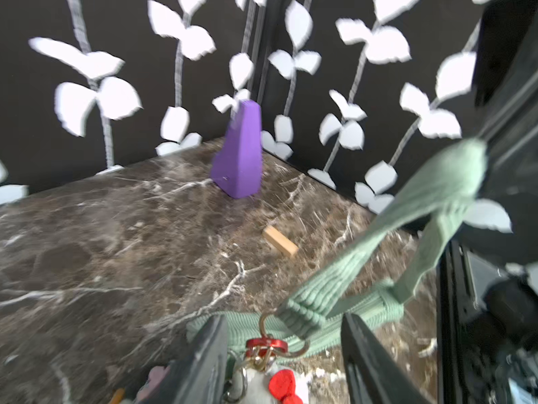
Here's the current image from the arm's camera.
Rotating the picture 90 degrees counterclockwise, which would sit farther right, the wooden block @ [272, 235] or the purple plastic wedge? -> the wooden block
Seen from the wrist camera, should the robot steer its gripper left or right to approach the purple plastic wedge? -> left
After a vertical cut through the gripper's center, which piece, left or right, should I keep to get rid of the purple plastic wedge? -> right
